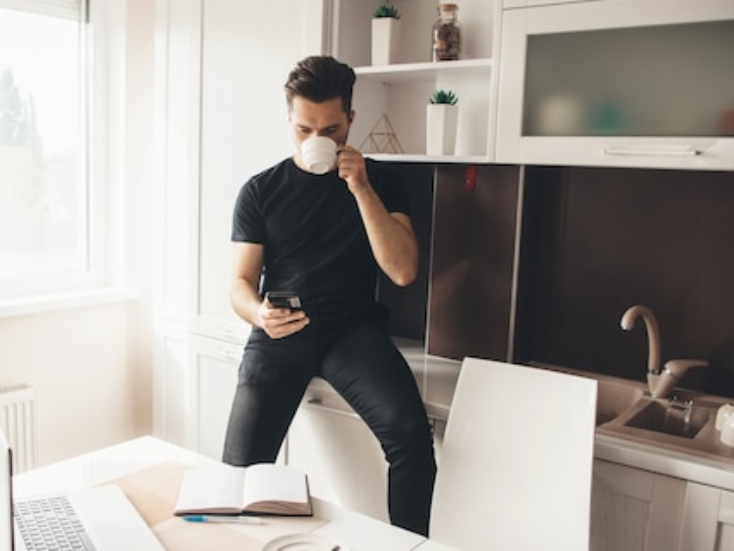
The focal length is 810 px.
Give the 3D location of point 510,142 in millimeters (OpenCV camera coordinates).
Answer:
(395, -368, 2284)

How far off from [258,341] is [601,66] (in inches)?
48.0

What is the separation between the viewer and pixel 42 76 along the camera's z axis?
3.30 meters

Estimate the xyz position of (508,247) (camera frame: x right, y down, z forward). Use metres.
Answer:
(0.42, -0.08, 2.44)

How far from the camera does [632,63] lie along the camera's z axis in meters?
2.12

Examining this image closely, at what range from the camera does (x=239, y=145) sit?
109 inches

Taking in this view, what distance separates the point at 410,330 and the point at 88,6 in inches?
78.3

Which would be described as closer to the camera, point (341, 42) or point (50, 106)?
point (341, 42)

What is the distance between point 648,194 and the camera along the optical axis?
2443 millimetres

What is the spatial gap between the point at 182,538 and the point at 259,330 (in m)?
1.08

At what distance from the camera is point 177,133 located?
3.30 meters

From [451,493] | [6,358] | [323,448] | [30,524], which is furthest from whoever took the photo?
[6,358]

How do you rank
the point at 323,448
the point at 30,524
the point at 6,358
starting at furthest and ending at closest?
the point at 6,358 > the point at 323,448 > the point at 30,524

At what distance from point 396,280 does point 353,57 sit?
2.61ft

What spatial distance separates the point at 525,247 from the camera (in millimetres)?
2478

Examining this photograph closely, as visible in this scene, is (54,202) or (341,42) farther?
(54,202)

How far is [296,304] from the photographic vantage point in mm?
2255

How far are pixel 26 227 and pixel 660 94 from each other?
8.15ft

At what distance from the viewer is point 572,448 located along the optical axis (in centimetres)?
180

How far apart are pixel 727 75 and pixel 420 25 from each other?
1092mm

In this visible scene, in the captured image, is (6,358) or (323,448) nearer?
(323,448)

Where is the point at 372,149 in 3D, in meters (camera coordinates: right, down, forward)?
(0.02, -0.43, 2.78)

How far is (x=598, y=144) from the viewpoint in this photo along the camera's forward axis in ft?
7.08
